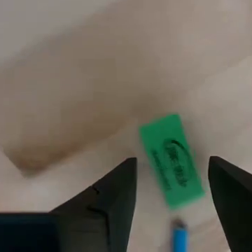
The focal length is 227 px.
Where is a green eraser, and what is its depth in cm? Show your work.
Position in the image: (171, 160)
Edge pixels: (153, 169), (192, 154)
Span in the image = √((192 − 153)² + (169 − 154)²) = 42 px
True span ≈ 2.0 cm
Depth = focal length × true span ÷ span in the image = 227 × 2.0 ÷ 42 = 10.8 cm
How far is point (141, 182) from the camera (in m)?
0.113
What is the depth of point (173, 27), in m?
0.098
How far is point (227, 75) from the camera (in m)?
0.106
